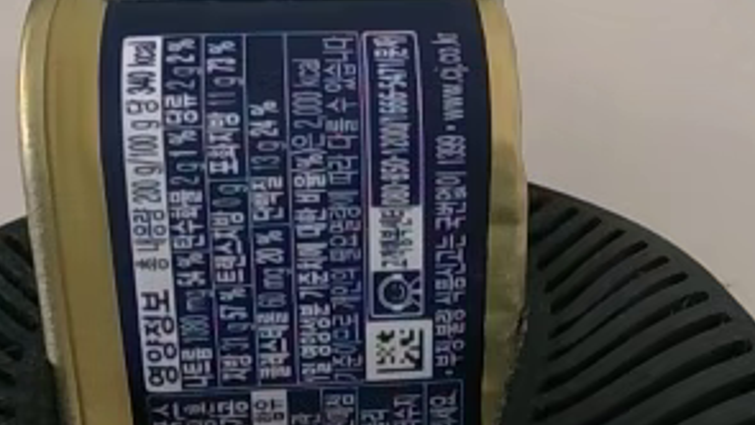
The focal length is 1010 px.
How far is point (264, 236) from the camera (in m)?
0.092
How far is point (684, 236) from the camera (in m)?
0.302
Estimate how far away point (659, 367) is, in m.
0.088
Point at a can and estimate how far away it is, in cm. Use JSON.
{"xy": [310, 349], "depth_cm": 9.5}
